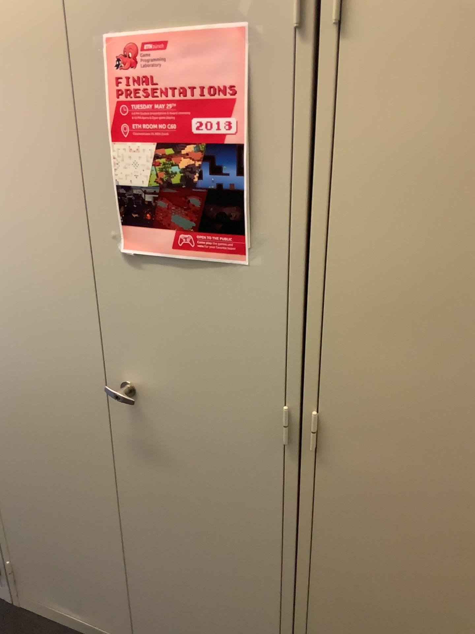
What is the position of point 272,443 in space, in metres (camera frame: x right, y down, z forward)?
(0.08, 0.29, 1.16)

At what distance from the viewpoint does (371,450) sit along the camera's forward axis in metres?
1.06

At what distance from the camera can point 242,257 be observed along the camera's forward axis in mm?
1041

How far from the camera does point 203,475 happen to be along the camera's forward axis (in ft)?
4.20

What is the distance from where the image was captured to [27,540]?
1.68 m

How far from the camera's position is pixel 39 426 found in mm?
1472

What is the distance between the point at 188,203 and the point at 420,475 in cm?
71

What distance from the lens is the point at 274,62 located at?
896mm

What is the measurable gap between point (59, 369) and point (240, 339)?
0.54m

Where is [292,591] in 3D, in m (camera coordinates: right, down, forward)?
(0.13, 0.68, 1.27)

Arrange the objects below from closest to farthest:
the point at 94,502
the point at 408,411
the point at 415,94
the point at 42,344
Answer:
1. the point at 415,94
2. the point at 408,411
3. the point at 42,344
4. the point at 94,502

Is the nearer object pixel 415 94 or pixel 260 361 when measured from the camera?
pixel 415 94

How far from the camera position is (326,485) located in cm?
113

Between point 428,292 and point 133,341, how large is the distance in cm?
66

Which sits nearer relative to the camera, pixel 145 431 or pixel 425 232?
pixel 425 232

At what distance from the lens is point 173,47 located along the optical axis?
950mm

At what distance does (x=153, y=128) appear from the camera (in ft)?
3.34

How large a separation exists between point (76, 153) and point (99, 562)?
118 centimetres

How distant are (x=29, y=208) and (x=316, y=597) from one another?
1142 millimetres

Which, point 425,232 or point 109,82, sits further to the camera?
point 109,82

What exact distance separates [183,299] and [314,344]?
30cm

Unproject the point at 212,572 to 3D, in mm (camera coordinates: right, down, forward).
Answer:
(-62, 684, 1371)

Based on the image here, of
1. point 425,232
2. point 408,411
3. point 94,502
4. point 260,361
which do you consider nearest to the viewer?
point 425,232
